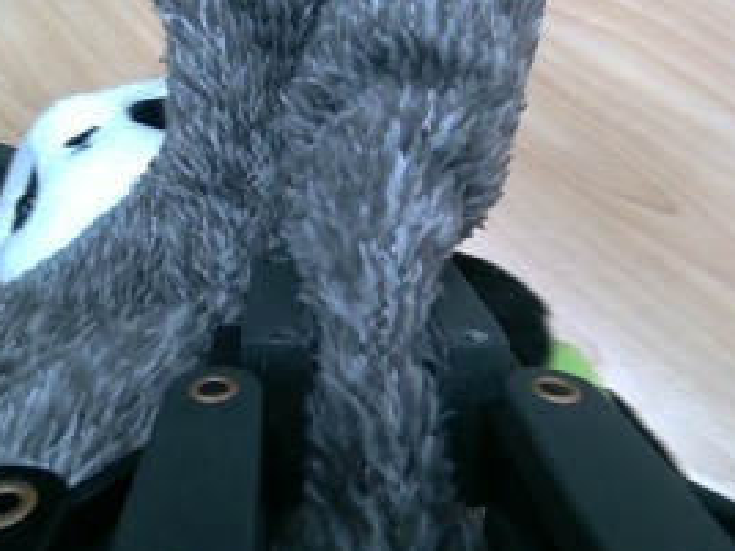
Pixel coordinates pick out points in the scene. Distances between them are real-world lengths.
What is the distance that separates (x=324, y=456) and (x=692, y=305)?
18.0cm

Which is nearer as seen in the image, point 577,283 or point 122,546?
point 122,546

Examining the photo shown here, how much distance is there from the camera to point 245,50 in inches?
4.05

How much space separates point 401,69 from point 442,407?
5.0cm

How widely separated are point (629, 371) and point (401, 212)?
15.5cm

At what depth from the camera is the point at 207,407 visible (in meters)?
0.067

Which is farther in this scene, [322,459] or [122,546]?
[322,459]

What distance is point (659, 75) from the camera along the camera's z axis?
25.1 centimetres

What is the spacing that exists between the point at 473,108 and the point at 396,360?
0.130 feet

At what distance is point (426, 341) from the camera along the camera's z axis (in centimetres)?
8.1

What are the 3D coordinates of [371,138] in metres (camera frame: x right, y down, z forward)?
(0.000, -0.020, 0.087)

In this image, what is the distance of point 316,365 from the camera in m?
0.080

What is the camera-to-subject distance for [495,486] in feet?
0.253

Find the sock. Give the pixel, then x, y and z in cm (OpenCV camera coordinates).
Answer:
(366, 138), at (0.0, -2.0, 8.7)

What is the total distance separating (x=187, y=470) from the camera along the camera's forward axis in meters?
0.057

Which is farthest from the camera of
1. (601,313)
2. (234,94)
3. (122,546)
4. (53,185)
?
(601,313)

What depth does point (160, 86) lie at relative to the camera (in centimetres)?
16.6

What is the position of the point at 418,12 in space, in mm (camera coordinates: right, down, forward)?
(7, -39, 89)
